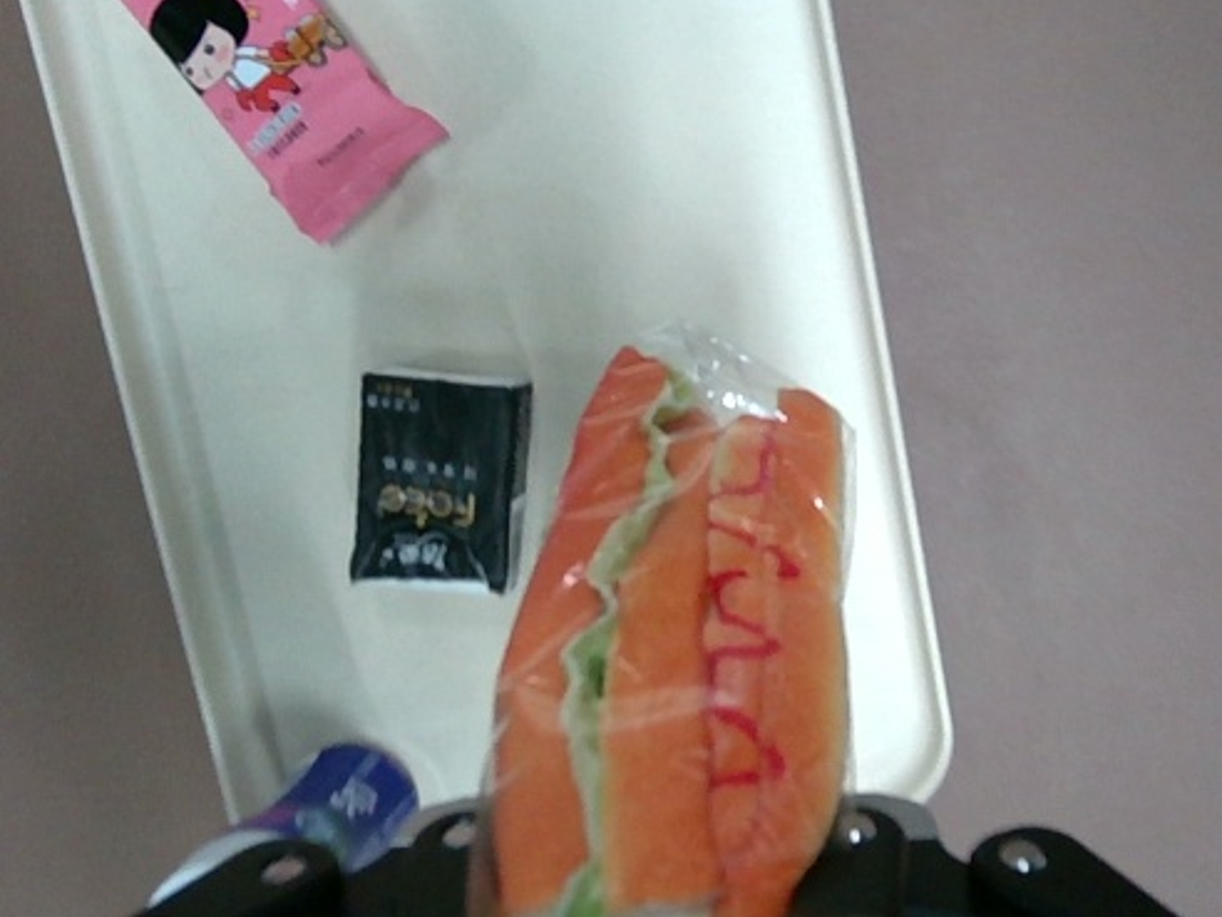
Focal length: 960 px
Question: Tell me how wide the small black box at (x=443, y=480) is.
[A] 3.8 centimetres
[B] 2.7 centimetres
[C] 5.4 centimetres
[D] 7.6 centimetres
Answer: C

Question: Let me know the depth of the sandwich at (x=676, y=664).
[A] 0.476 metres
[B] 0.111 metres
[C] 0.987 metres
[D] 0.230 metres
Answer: B

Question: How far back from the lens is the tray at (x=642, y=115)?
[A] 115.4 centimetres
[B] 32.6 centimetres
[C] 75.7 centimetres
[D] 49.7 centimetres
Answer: B

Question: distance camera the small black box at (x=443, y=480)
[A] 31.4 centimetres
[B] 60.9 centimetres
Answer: A

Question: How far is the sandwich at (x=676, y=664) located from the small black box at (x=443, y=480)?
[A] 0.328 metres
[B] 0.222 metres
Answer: B

